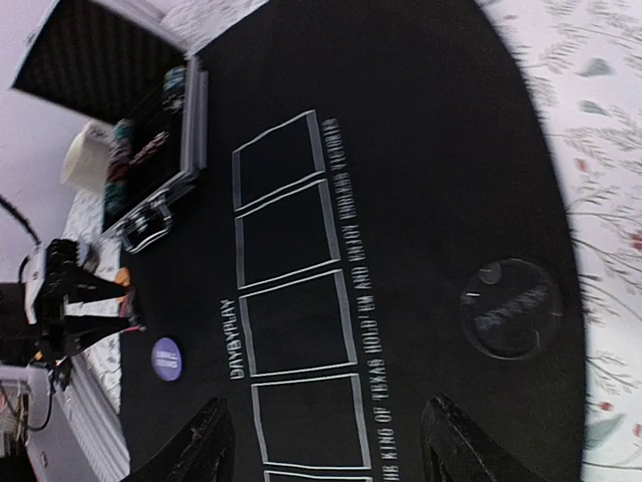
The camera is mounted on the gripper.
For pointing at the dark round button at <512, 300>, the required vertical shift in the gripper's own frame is down.
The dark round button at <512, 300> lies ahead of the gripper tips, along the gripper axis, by 0.086 metres.
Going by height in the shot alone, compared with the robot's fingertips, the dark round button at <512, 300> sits higher.
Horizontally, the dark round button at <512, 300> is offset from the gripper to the right.
